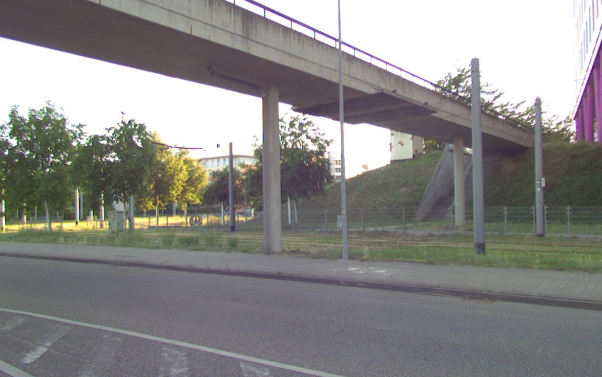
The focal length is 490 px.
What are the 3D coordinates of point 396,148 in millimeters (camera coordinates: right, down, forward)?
(9206, -3729, 47589)

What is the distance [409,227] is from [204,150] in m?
14.3

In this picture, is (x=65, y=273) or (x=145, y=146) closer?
(x=65, y=273)

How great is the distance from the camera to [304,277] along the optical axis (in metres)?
11.3

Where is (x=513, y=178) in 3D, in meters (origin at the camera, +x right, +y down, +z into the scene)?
(15.54, -0.70, 36.43)

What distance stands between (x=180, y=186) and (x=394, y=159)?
2418 cm

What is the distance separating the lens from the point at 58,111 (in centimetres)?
2865

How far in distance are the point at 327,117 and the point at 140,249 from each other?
1070 centimetres

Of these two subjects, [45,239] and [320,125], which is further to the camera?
[320,125]

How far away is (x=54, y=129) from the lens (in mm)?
26995

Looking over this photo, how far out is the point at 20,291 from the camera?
9.51 metres

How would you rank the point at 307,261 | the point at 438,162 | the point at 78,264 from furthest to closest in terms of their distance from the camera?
the point at 438,162, the point at 78,264, the point at 307,261

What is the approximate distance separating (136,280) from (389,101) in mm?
13625

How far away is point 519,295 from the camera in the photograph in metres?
8.67

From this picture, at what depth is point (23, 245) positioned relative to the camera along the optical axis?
2310 centimetres

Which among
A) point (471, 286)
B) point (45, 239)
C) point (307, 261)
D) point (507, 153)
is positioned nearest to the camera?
point (471, 286)

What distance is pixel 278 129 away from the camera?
57.3 ft

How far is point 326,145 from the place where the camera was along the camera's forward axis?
3502 centimetres

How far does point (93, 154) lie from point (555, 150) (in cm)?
3190

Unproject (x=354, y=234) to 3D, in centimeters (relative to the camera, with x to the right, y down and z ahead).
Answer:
(303, 258, 2769)

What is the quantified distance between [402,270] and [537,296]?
3.80m

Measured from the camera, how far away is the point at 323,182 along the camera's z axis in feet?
113

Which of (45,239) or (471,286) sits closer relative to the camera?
(471,286)
